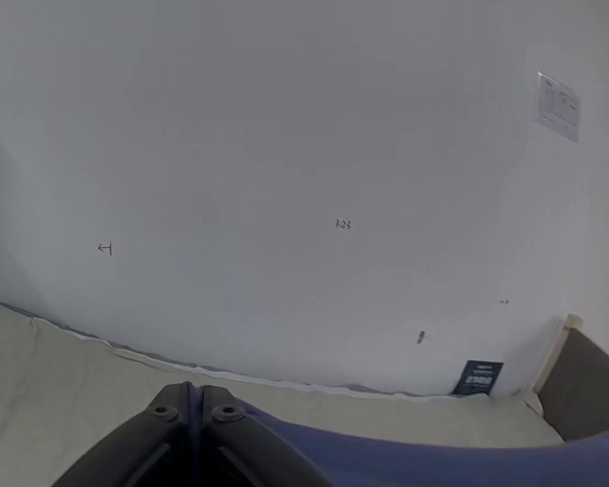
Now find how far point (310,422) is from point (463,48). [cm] 106.6 centimeters
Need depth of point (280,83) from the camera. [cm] 80.3 centimeters
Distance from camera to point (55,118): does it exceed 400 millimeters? yes
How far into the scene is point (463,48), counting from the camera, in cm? 81.9 centimeters
